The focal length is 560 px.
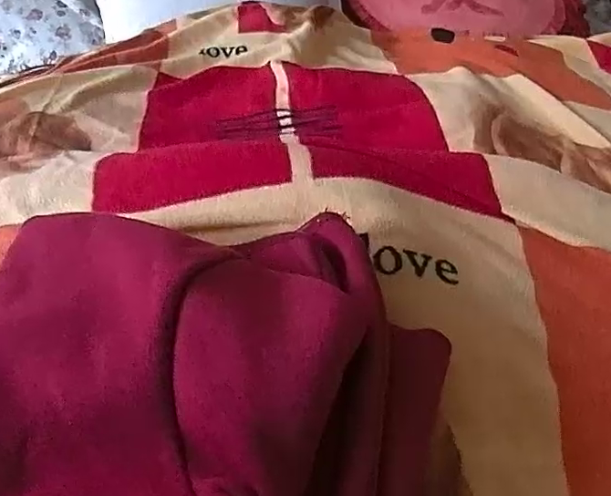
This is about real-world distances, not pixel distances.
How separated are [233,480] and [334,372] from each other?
0.051 metres

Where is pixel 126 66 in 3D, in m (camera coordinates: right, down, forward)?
(-0.173, -0.198, 0.553)

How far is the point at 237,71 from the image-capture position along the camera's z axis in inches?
21.77

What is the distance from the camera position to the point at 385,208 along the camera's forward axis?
31.3cm

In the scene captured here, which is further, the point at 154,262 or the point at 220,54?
the point at 220,54

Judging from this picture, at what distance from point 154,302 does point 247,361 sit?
4.7 cm

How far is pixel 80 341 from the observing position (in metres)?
0.206

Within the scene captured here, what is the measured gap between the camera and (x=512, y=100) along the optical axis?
0.504m

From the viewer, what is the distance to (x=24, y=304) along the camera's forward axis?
0.228m

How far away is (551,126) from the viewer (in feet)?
1.606

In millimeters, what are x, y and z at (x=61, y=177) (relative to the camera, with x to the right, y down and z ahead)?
(-166, -55, 370)

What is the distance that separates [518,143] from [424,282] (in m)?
0.233

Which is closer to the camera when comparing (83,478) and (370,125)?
(83,478)

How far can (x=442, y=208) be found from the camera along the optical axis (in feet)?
1.090

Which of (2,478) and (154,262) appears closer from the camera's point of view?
(2,478)

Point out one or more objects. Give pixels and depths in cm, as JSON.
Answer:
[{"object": "maroon garment", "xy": [150, 479], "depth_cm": 16.4}]

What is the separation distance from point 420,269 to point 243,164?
124 mm

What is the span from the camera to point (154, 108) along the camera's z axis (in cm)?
52.5
